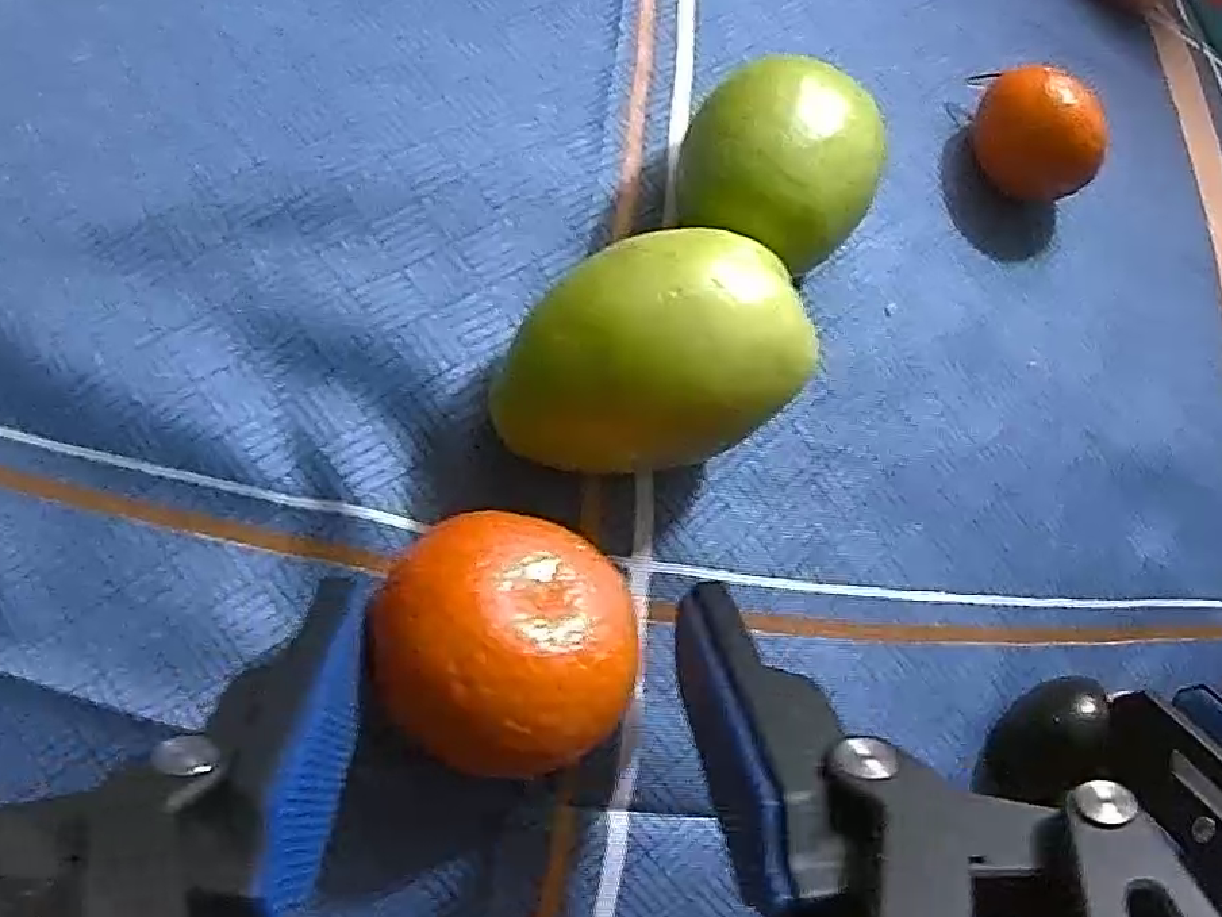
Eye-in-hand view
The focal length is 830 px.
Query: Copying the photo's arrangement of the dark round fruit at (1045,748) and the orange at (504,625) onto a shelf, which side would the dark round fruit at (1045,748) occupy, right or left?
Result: right
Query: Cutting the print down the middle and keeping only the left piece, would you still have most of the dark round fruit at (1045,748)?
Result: no
